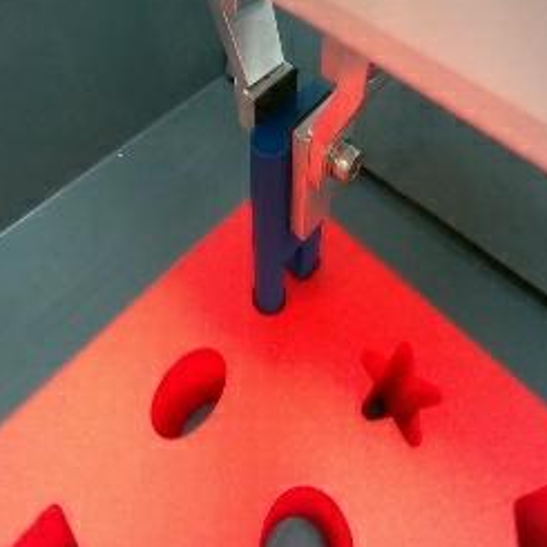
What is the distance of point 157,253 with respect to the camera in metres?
0.257

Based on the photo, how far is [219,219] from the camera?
0.275 metres

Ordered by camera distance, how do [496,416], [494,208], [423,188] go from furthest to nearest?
[423,188] > [494,208] > [496,416]

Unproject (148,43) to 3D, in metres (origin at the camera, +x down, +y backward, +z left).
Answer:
(-0.153, -0.305, 0.111)

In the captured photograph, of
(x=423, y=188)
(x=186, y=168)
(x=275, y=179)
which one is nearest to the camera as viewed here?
(x=275, y=179)

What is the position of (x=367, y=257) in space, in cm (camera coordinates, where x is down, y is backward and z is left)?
(-0.7, -19.6, -5.3)

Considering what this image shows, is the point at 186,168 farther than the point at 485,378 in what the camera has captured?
Yes

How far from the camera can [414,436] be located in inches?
6.10

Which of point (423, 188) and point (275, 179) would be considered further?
point (423, 188)

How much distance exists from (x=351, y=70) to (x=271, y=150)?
1.36 inches

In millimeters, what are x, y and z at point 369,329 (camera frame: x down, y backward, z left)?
(21, -174, -48)

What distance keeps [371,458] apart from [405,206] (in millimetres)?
189

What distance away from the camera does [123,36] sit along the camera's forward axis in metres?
0.289

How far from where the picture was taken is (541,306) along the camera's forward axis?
24.5 centimetres

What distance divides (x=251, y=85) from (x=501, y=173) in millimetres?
217

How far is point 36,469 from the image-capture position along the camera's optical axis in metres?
0.138

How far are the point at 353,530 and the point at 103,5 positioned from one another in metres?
0.316

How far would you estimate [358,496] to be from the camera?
0.137 meters

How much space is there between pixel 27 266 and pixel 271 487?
0.219m

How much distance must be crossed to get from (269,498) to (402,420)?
0.080 metres

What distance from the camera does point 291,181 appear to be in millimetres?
128

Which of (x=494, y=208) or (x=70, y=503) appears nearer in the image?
(x=70, y=503)

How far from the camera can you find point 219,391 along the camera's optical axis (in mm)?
181
